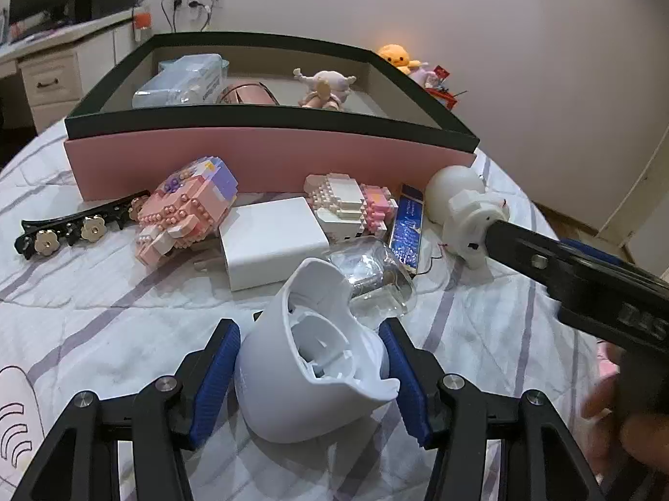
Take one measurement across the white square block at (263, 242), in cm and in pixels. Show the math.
Physical size ≈ 4.8 cm
Edges: (223, 251), (323, 231)
Size in pixels = √((323 − 223)² + (251 − 231)²) = 102 px
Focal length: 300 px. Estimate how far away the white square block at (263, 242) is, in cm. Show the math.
Distance = focal length × physical size ÷ size in pixels = 300 × 4.8 ÷ 102 = 14.1 cm
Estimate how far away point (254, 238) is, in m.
0.137
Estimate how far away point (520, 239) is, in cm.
10.1
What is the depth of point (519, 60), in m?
1.005
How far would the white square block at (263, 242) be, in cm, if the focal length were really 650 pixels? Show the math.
Distance = focal length × physical size ÷ size in pixels = 650 × 4.8 ÷ 102 = 30.6 cm
